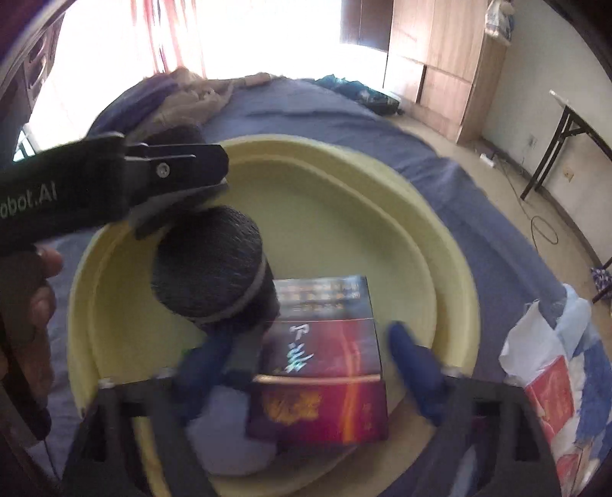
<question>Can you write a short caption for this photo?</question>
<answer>A gripper closes in on a small box inside a pale yellow basin.</answer>
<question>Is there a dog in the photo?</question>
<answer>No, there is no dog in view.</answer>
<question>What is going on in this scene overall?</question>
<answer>A gripper is reaching into a pale yellow basin that holds a red and dark box and a black cylindrical object with a rough-looking top. The basin rests on a surface covered in blue fabric, with clothes or cloth piled around it. Behind it are a bright window, wooden cabinets and a table by the wall.</answer>
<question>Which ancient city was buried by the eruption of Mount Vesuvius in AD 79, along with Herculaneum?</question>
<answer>Pompeii</answer>
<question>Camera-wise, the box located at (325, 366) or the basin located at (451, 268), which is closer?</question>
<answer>the box</answer>
